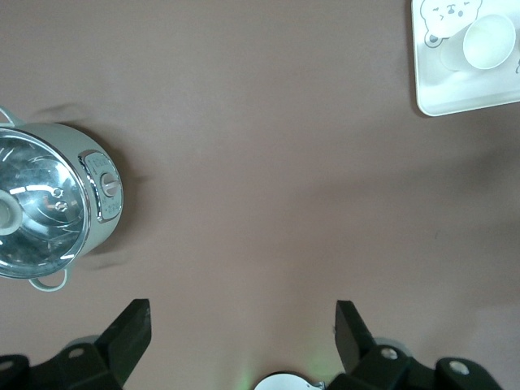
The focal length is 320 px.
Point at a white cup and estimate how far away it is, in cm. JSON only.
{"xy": [483, 45], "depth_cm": 48.4}
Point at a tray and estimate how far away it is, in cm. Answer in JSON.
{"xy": [447, 91], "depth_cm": 56.2}
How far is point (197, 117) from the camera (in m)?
0.578
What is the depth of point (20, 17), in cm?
53.9
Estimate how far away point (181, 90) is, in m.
0.567
